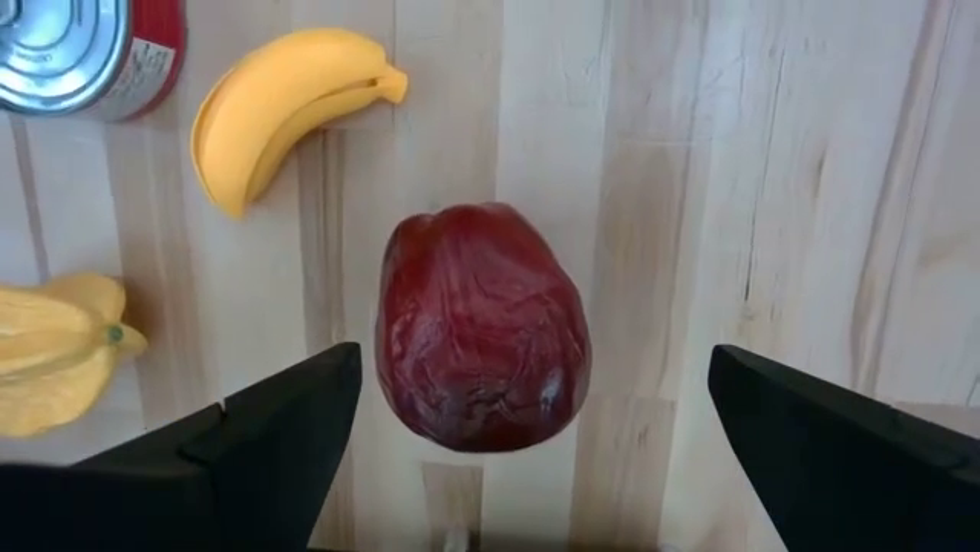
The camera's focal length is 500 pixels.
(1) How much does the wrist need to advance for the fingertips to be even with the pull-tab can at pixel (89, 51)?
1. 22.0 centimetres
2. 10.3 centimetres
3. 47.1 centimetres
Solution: 2.
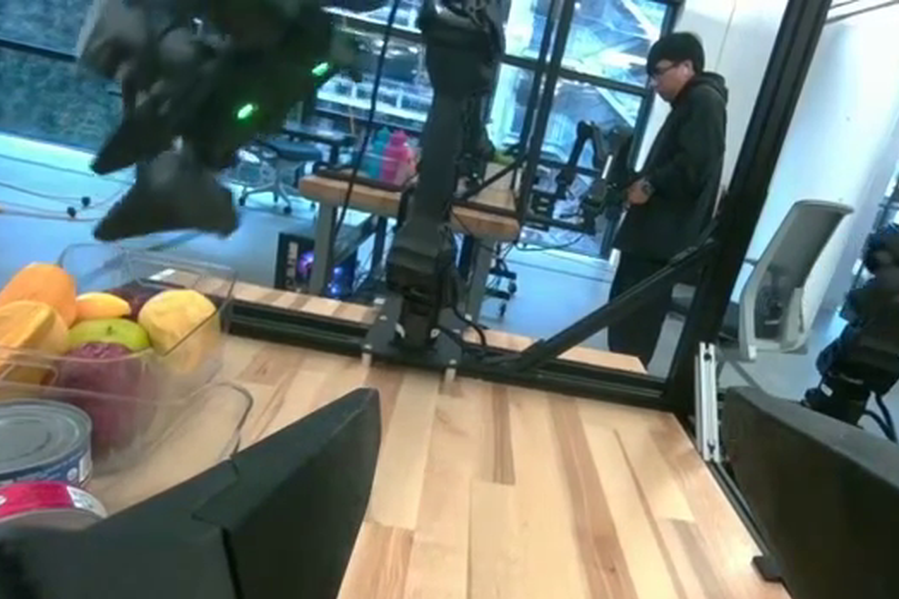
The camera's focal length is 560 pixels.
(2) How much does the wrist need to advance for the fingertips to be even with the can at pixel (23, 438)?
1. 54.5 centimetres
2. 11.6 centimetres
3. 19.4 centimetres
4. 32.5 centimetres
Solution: 3.
